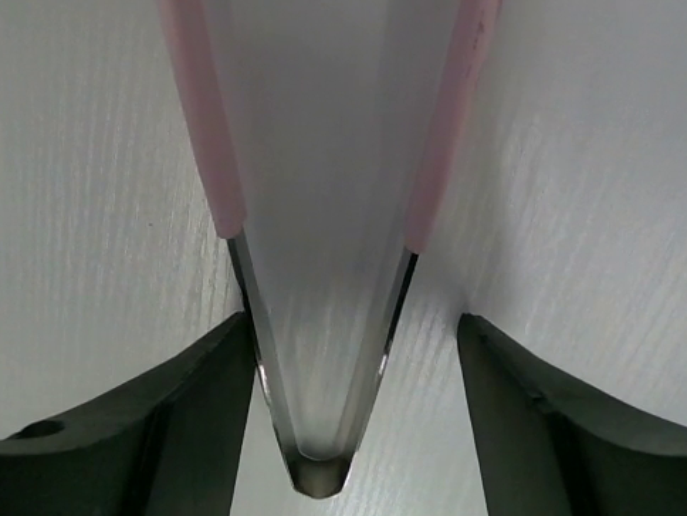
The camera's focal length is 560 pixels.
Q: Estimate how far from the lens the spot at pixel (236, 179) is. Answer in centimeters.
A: It's 13.4 centimeters away.
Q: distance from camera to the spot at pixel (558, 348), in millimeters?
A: I'd say 150 millimeters.
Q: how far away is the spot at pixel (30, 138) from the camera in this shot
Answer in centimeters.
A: Estimated at 13.3 centimeters.
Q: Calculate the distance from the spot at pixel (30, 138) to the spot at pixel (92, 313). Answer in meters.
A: Just about 0.048 meters.
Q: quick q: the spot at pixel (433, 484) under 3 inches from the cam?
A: No.
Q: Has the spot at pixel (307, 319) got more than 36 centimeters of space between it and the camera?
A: No.
